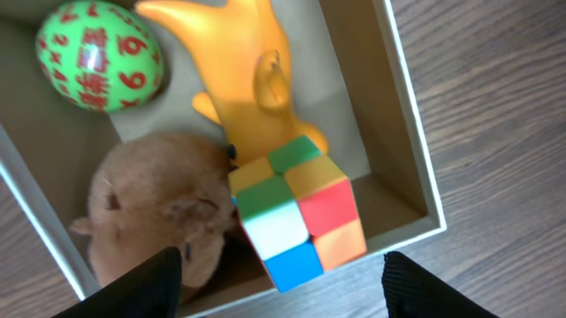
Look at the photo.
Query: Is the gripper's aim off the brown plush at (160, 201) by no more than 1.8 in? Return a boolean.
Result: False
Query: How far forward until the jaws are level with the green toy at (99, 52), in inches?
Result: 3.6 in
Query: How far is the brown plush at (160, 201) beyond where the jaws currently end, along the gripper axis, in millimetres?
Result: 47 mm
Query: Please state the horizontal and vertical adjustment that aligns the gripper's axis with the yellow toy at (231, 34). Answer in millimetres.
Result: 28 mm left, 65 mm up
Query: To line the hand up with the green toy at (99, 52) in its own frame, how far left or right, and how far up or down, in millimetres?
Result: 99 mm left, 57 mm up
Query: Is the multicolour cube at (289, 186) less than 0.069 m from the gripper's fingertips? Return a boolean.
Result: True
